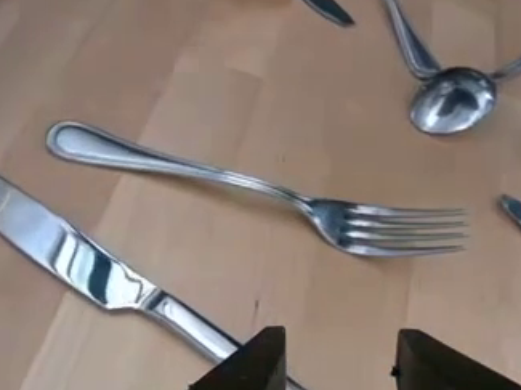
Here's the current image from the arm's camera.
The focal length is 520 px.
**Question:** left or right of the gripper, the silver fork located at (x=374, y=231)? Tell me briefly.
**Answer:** Right, as far as I can tell.

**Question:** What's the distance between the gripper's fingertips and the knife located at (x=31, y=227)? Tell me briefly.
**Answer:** It's 6.0 in.

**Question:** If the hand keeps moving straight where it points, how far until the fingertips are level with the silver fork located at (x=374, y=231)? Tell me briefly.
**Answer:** About 5.5 in, forward only.

